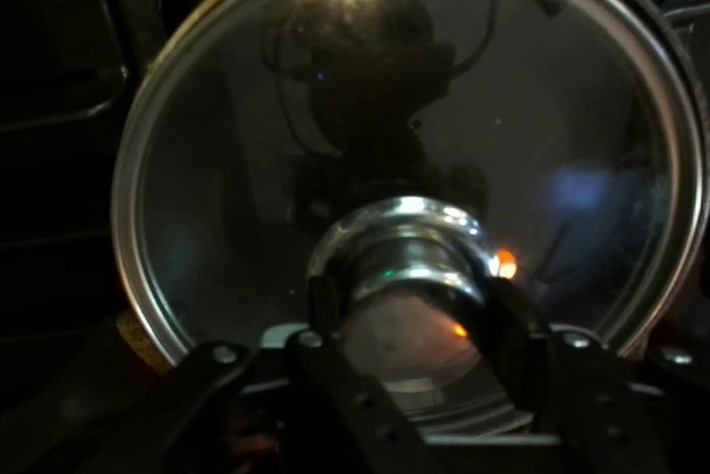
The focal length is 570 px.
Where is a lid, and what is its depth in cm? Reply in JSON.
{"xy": [489, 94], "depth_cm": 17.0}
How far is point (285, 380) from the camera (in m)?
0.12
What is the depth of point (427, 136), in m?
0.18
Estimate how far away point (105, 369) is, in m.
0.23
